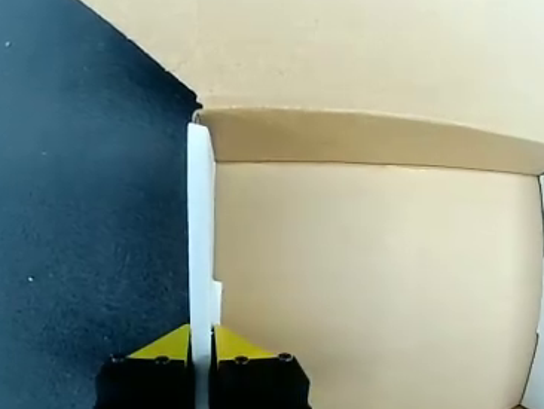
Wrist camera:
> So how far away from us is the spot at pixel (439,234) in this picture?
5.1 in
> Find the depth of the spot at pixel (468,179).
5.3 in
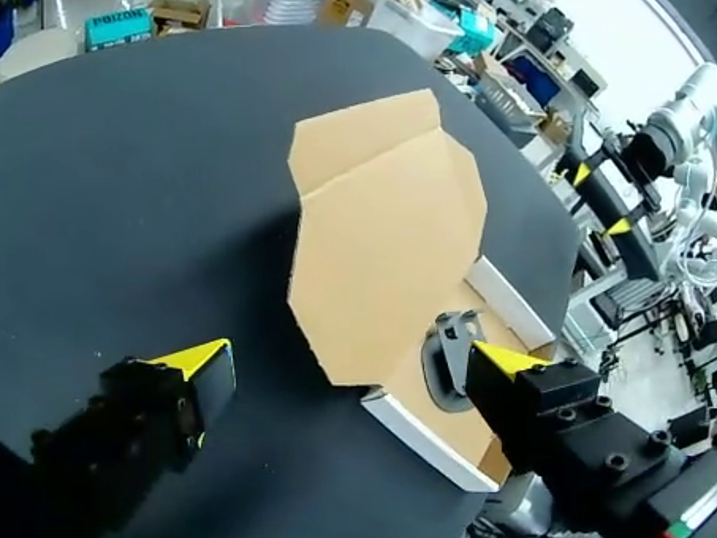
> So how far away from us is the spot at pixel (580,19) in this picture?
107.8 in
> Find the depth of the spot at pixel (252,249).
10.5 in
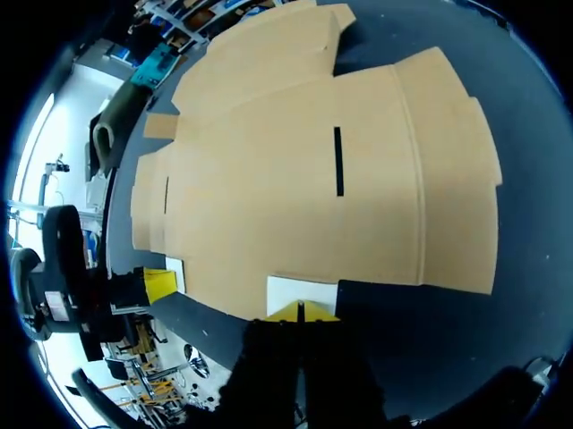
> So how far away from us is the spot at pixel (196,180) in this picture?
6.3 in
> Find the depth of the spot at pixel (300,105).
4.8 in
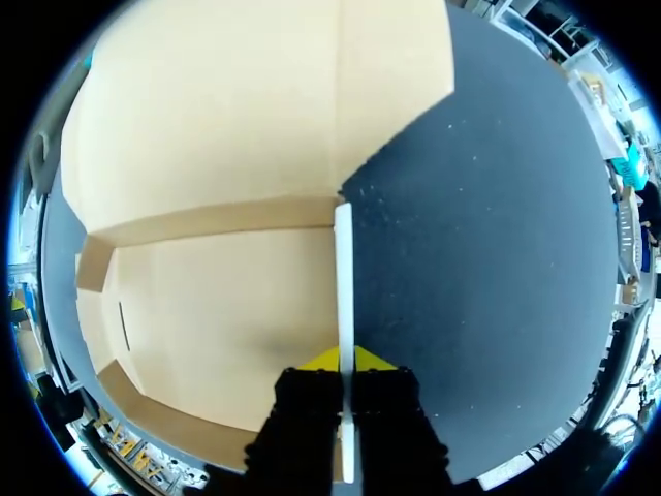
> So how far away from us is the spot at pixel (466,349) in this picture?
4.5 in
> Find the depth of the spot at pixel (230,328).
4.0 in
